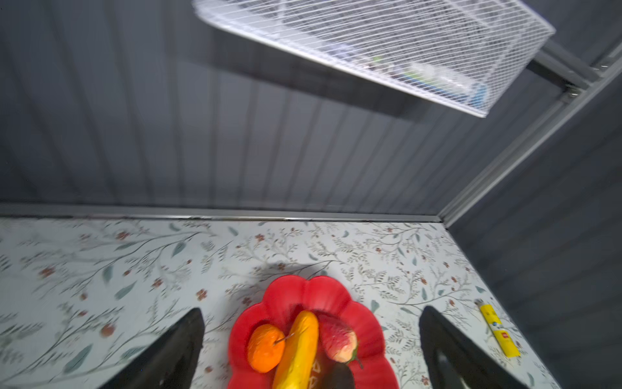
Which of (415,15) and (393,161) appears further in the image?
(393,161)

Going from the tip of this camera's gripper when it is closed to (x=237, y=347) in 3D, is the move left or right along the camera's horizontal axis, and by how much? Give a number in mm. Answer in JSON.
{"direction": "left", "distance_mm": 100}

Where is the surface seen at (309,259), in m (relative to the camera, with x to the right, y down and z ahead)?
(-0.002, 0.133, 0.472)

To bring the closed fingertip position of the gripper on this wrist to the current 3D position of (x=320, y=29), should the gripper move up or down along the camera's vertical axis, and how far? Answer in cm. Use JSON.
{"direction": "up", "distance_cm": 20.2}

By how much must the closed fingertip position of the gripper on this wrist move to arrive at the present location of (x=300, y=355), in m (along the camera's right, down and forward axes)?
(-0.015, 0.163, 0.213)

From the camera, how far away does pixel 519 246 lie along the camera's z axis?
0.594 meters

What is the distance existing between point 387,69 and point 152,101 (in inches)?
13.07

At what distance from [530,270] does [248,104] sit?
0.782 meters

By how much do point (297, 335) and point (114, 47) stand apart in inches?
17.14

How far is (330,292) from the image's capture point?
395 mm

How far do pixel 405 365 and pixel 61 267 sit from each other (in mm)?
578

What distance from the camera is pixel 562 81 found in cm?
48.9

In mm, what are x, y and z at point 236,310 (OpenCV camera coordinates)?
(-124, 182, 363)

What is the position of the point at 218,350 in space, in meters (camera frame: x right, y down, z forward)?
(-0.136, 0.216, 0.320)

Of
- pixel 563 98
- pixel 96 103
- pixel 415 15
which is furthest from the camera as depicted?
pixel 563 98

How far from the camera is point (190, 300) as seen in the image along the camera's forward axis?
0.350 metres

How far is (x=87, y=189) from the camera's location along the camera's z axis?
390 mm

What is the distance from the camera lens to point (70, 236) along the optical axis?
35.3cm

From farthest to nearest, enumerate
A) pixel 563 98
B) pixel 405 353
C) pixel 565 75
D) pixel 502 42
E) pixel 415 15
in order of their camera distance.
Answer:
1. pixel 563 98
2. pixel 565 75
3. pixel 405 353
4. pixel 502 42
5. pixel 415 15

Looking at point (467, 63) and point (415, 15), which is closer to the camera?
point (415, 15)

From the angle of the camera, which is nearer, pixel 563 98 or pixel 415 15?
pixel 415 15

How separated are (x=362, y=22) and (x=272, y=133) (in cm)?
23.2

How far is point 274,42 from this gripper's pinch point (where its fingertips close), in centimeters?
22.6

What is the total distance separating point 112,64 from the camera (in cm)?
28.1

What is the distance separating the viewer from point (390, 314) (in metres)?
0.449

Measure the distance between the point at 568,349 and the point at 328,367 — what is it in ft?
1.955

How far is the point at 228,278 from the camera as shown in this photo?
0.391m
